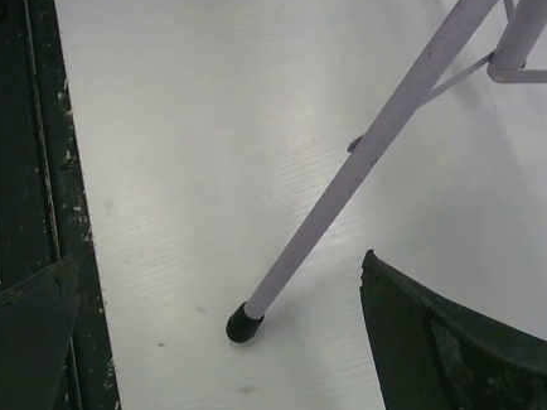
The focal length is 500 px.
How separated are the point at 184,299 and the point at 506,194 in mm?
239

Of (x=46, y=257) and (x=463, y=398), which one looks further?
(x=46, y=257)

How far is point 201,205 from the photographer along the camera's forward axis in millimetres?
375

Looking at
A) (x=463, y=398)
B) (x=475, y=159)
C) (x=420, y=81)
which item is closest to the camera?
(x=463, y=398)

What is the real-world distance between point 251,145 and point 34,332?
28.9 centimetres

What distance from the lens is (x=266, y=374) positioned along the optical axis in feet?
1.078

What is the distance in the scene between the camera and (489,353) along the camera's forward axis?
8.1 centimetres

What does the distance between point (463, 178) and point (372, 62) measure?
0.389 ft

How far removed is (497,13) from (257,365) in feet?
1.098

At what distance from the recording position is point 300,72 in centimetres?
40.9

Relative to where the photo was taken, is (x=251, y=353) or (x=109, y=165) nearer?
(x=251, y=353)

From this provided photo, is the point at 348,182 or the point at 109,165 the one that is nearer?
the point at 348,182

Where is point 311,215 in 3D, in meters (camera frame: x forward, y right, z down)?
(0.271, 0.020, 0.005)

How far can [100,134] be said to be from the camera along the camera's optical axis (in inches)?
15.97

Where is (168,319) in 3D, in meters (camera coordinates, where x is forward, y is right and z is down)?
(0.347, -0.075, 0.081)

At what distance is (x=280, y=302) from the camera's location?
345 millimetres

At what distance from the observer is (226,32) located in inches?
16.92

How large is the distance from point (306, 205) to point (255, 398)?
0.139 m

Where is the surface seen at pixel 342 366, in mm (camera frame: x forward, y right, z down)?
(326, 45, 106)

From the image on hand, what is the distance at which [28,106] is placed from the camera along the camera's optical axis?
424mm

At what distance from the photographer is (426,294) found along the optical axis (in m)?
0.115

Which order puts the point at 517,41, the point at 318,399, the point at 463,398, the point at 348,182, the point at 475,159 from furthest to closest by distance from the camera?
1. the point at 475,159
2. the point at 318,399
3. the point at 517,41
4. the point at 348,182
5. the point at 463,398

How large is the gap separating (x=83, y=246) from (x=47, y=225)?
3.8 centimetres
